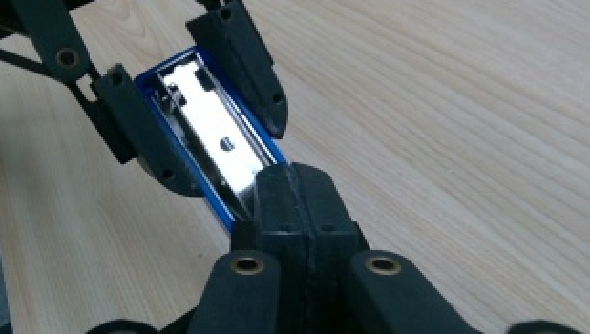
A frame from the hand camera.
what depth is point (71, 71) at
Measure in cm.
9.6 cm

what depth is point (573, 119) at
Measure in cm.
20.8 cm

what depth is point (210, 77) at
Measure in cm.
12.1 cm

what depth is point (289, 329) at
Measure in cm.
7.9 cm

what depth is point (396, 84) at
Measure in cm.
23.8 cm

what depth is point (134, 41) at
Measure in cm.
30.3 cm

